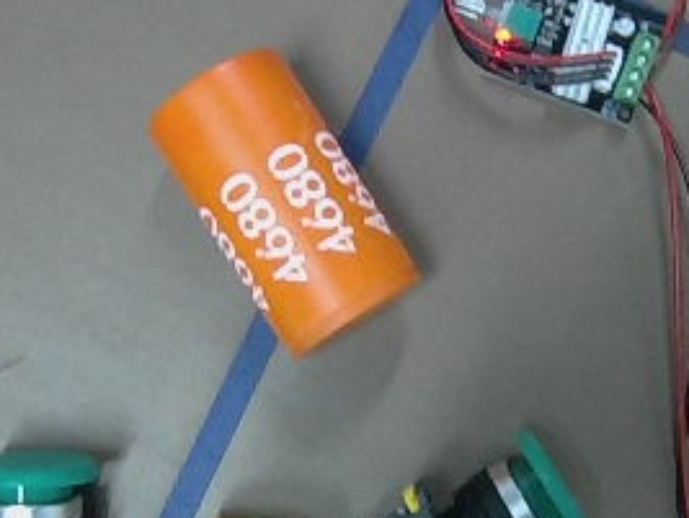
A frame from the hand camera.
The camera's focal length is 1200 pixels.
the point at column 94, row 346 camera distance: 38.0 cm
depth of the point at column 91, row 81: 38.7 cm
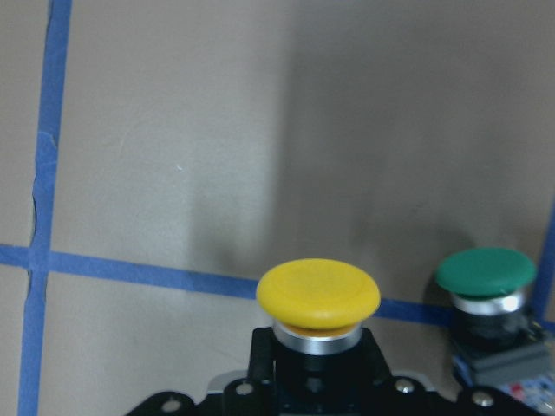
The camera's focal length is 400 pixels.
the point at column 67, row 339 camera distance: 19.4 cm
depth of the point at column 279, row 191: 18.7 cm
